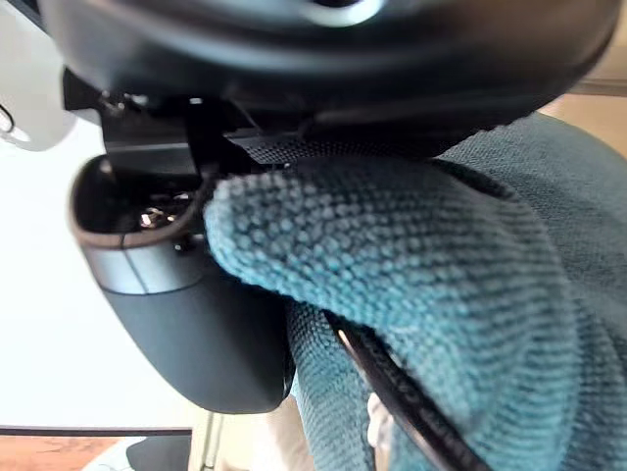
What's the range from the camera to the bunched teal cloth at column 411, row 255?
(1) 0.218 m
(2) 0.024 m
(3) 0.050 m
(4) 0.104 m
(3)
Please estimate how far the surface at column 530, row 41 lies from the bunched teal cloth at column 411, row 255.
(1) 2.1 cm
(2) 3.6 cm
(2)
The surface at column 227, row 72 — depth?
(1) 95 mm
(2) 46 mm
(2)
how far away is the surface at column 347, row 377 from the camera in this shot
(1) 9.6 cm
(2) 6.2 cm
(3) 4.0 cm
(2)
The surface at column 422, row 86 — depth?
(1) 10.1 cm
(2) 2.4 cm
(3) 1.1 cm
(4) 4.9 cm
(4)
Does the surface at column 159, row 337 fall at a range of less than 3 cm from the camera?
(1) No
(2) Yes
(1)
